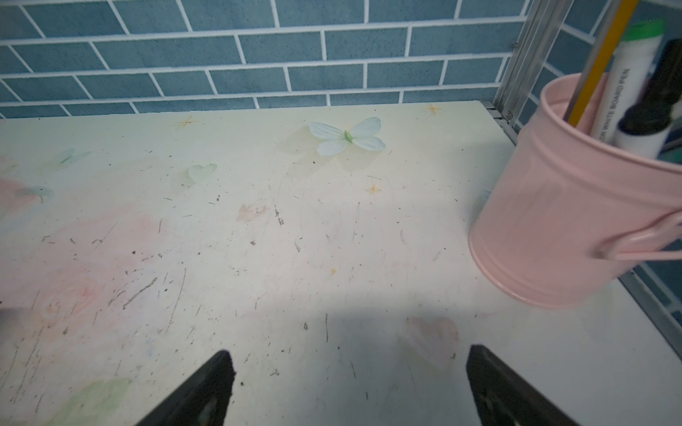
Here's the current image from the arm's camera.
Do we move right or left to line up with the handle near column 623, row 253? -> Right.
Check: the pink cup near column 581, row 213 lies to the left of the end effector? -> No.
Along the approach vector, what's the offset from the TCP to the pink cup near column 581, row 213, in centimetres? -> 5.0 cm.
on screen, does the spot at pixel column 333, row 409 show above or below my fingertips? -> Below.
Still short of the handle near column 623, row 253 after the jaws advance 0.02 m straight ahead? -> Yes.
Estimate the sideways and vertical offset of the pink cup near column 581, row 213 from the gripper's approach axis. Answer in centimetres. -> 12.0 cm to the right, 3.6 cm up.
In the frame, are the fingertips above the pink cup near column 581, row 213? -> No.
